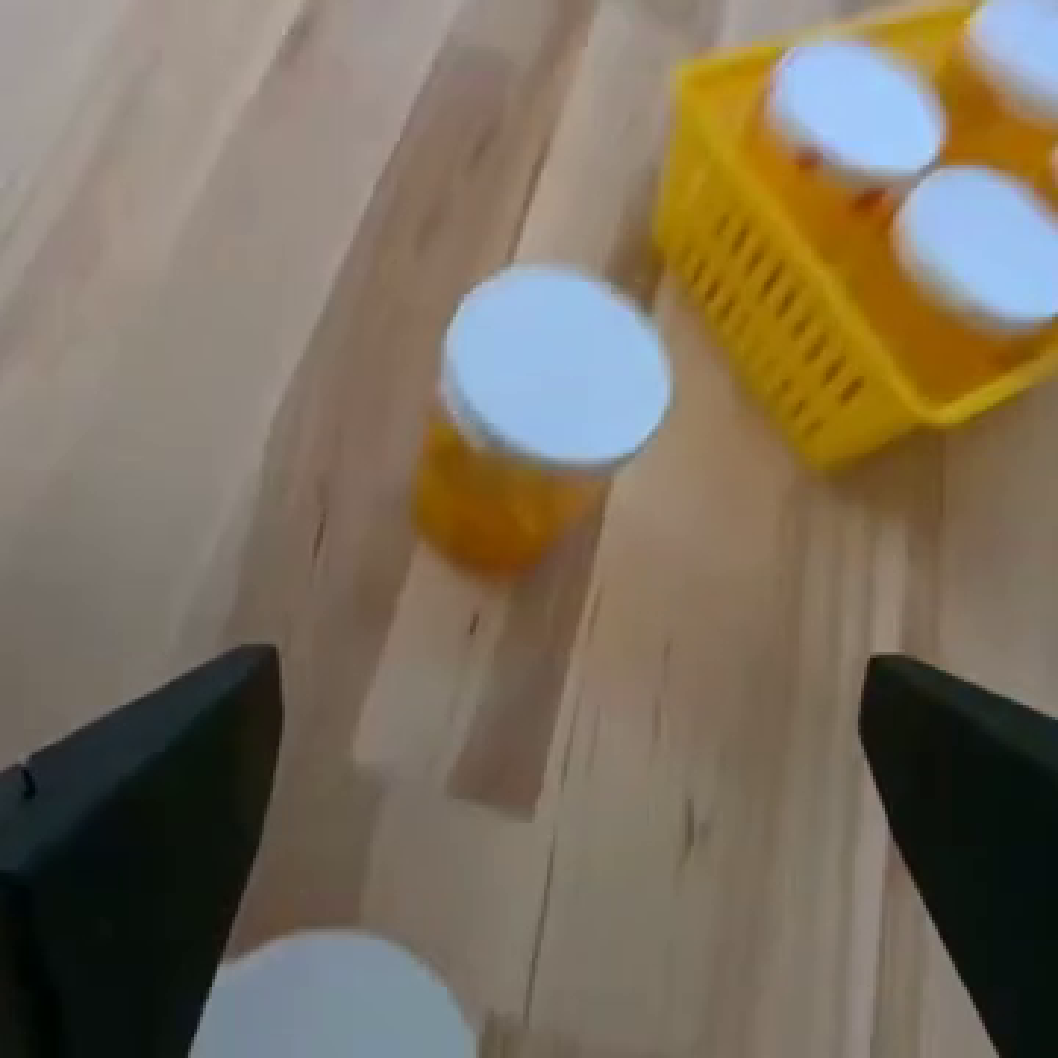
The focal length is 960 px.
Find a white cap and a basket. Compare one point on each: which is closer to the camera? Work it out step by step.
White cap: at (556, 368), depth ≈ 18.2 cm
Basket: at (836, 383), depth ≈ 24.0 cm
Compare the depths: 18.2 < 24.0
Closer to the camera: white cap
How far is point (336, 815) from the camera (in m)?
0.20
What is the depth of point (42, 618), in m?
0.20
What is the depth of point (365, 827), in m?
0.20
